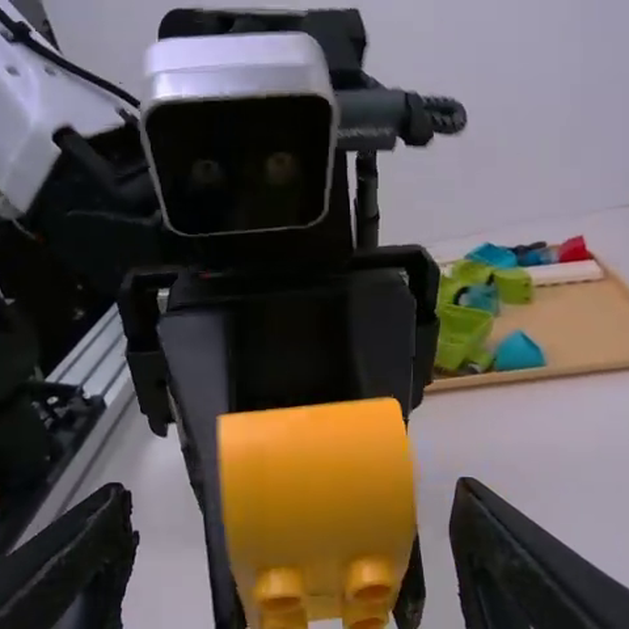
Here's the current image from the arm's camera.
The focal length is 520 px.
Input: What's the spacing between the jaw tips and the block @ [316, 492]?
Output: Around 1.5 centimetres
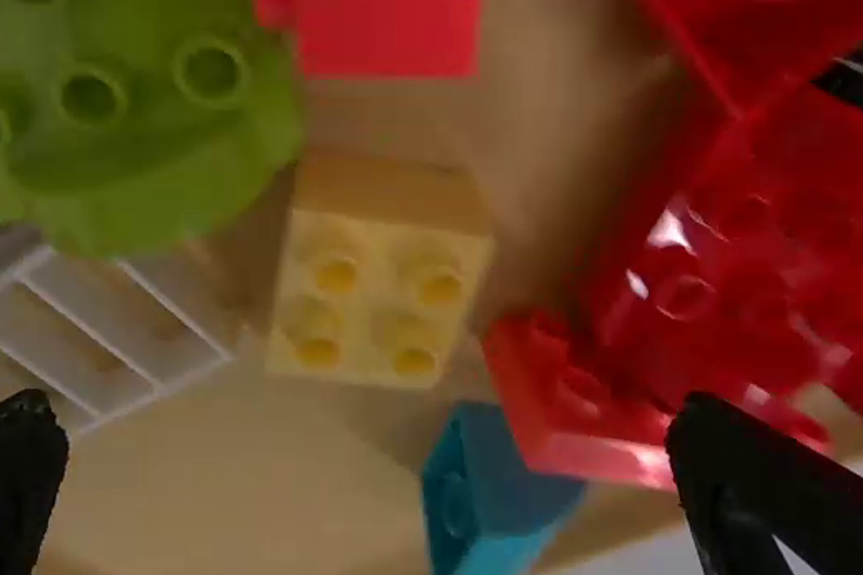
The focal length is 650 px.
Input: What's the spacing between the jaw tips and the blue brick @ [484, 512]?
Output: Around 5.6 centimetres
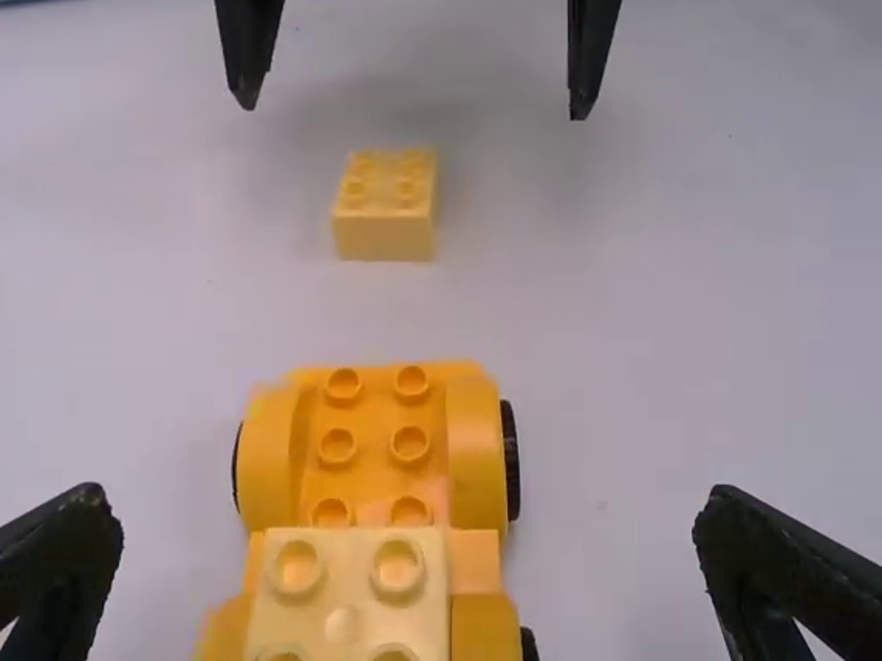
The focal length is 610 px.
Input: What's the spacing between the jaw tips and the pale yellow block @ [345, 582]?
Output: Around 1.7 centimetres
